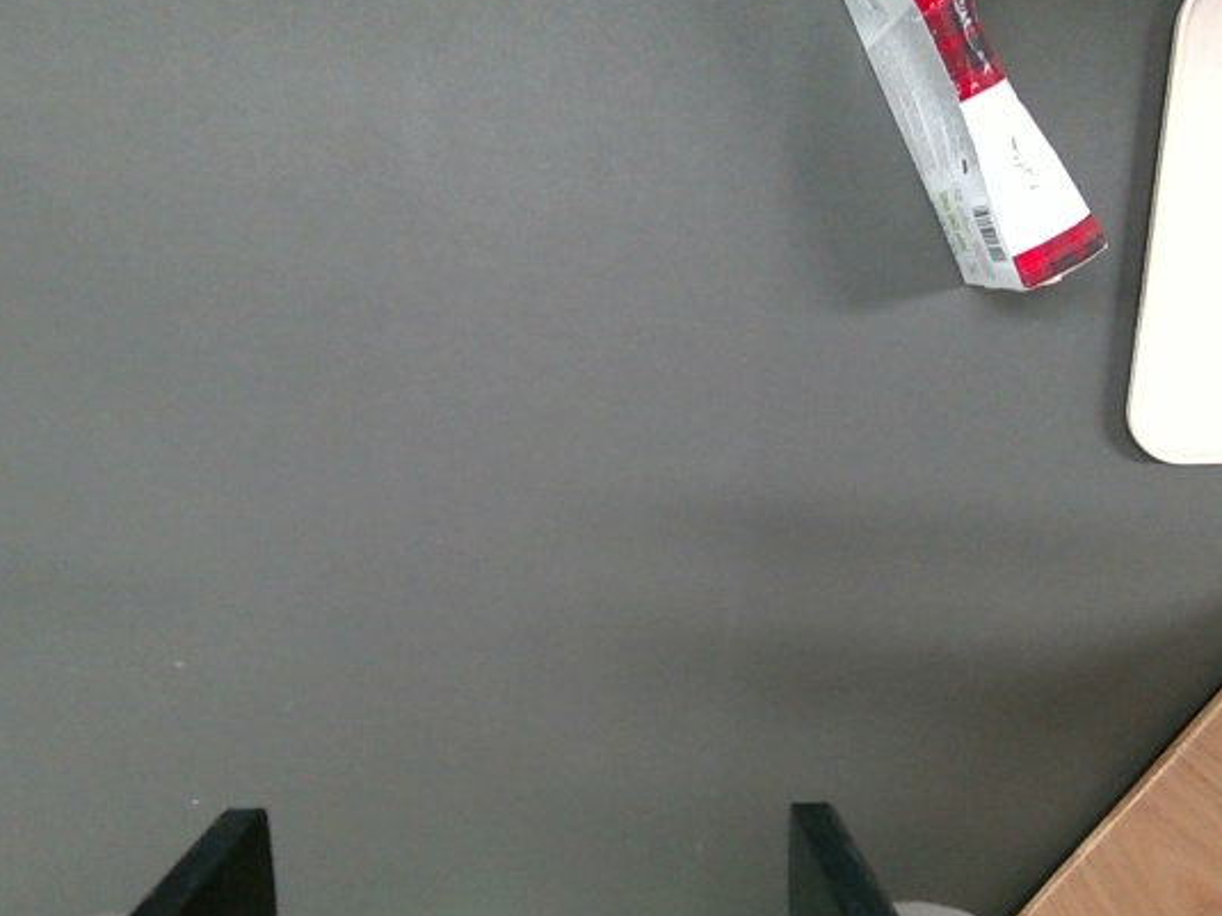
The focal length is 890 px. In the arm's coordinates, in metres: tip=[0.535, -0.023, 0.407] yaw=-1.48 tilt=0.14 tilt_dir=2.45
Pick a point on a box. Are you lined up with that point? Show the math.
Box: at (971, 117)
Going straight down, the gripper lands at: (627, 446)
Offset right in the picture ≈ 0.159 m
Offset up in the picture ≈ 0.166 m
Picture right, in the arm's axes = (cos(yaw), sin(yaw)) = (cos(-1.48), sin(-1.48)) = (0.091, -0.996)
Picture up, in the arm's axes = (-sin(yaw), cos(yaw)) = (0.996, 0.091)
Move = offset right × picture right + offset up × picture up = 0.159 × (0.091, -0.996) + 0.166 × (0.996, 0.091) = (0.180, -0.143) m
New position = tip + move = (0.535, -0.023) + (0.180, -0.143) = (0.715, -0.166) m
Length of the move = √(0.180² + (-0.143)²) = 0.230 m
Lined up (within 0.02 m)? 0.230 ≥ 0.02, so no
